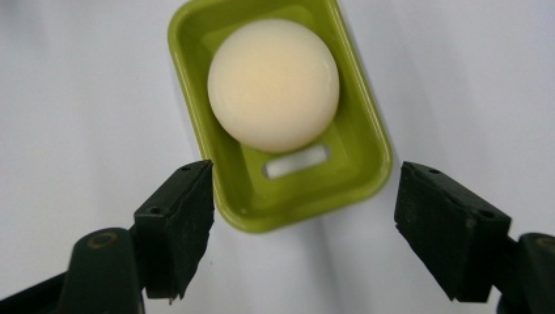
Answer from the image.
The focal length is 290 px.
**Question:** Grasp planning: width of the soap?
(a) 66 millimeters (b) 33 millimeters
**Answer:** a

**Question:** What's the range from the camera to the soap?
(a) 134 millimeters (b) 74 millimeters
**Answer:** a

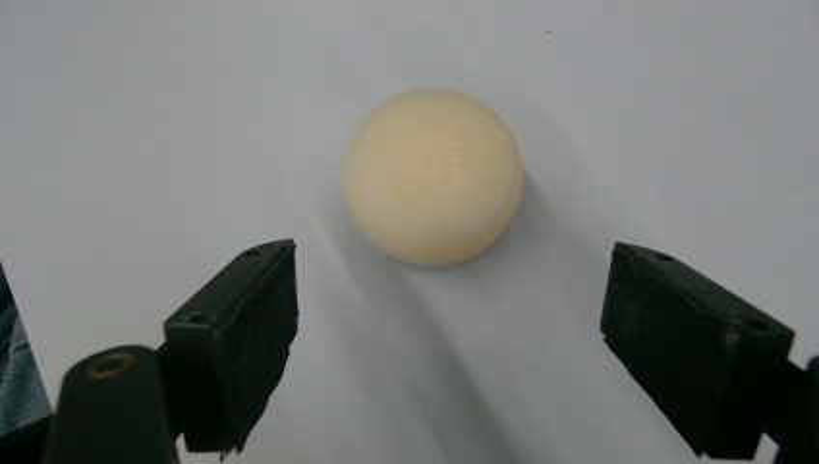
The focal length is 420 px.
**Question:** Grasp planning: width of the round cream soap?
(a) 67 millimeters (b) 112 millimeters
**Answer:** a

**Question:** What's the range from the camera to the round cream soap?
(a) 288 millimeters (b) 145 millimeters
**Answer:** b

